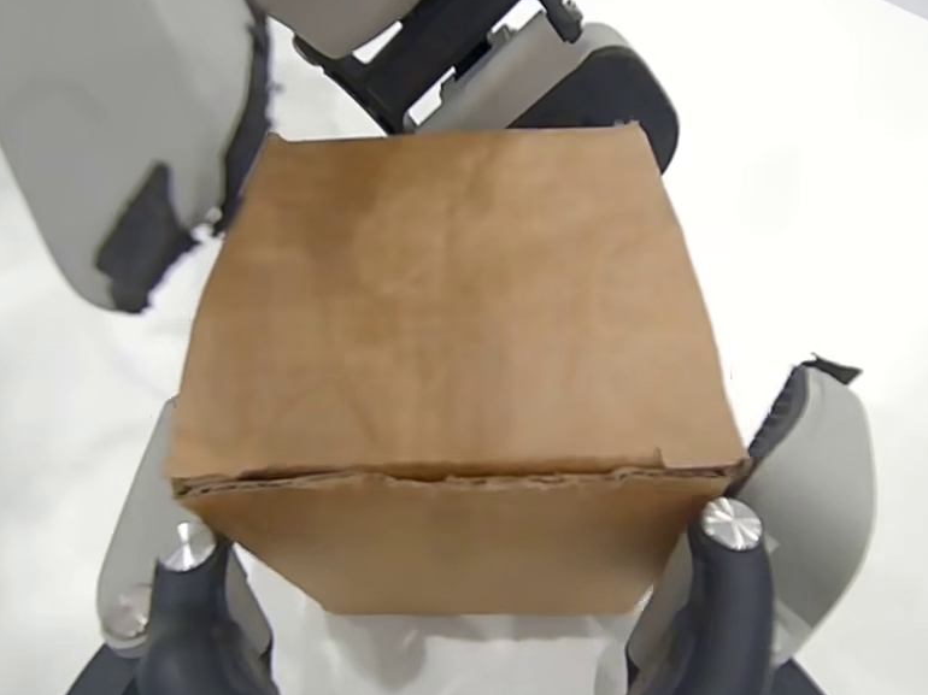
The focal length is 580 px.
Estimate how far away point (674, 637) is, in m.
0.073
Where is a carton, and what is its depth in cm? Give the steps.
Pixel: (451, 304)
Endpoints: (179, 384), (721, 367)
Size in the image = √((721 − 179)² + (384 − 367)²) = 542 px
Real size ≈ 7.9 cm
Depth = focal length × real size / size in the image = 580 × 7.9 / 542 = 8.5 cm
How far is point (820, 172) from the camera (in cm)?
22.7
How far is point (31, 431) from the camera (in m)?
0.191
